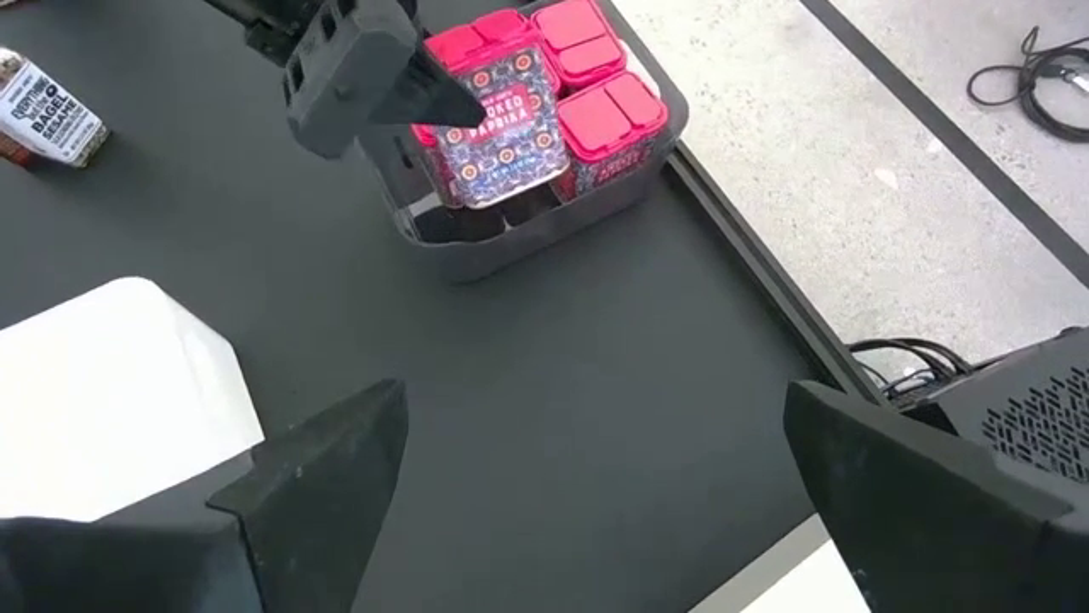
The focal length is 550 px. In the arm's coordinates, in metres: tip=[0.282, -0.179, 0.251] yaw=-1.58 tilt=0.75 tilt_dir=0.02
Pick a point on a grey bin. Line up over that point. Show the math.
Grey bin: at (511, 252)
Going straight down, the gripper lands at: (576, 493)
Gap right in the picture ≈ -0.042 m
Gap up in the picture ≈ 0.154 m
Picture right, in the arm's axes = (cos(yaw), sin(yaw)) = (cos(-1.58), sin(-1.58)) = (-0.009, -1.000)
Picture up, in the arm's axes = (-sin(yaw), cos(yaw)) = (1.000, -0.009)
Move = gap right × picture right + gap up × picture up = -0.042 × (-0.009, -1.000) + 0.154 × (1.000, -0.009) = (0.154, 0.041) m
New position = tip + move = (0.282, -0.179) + (0.154, 0.041) = (0.436, -0.138) m
Distance to move = √(0.154² + 0.041²) = 0.159 m
Already lined up (within 0.02 m)? 0.159 ≥ 0.02, so no
